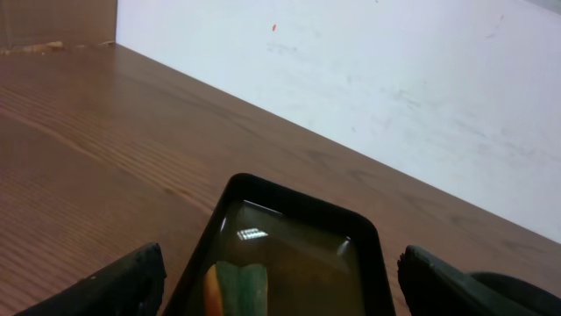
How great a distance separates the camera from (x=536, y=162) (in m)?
0.53

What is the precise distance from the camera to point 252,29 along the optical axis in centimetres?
54.5

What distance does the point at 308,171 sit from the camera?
481mm

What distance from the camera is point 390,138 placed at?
0.57m

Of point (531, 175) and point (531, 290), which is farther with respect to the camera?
point (531, 175)

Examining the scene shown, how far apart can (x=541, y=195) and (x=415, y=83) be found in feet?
1.10

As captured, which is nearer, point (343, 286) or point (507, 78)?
point (343, 286)

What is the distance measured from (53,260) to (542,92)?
0.70 meters

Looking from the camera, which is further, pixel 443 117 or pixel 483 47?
pixel 443 117

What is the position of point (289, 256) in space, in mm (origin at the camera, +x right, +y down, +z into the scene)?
(8, 109, 316)

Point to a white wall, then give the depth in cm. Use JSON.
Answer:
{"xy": [368, 79], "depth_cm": 53.3}

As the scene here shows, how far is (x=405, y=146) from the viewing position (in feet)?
1.88

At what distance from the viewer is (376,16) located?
48.5 centimetres

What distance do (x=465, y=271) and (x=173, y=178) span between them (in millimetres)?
423

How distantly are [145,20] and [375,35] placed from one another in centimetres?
46.6

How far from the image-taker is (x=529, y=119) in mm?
497

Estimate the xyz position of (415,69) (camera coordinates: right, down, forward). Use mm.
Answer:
(239, -159, 506)

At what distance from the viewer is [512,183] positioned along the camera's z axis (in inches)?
21.83
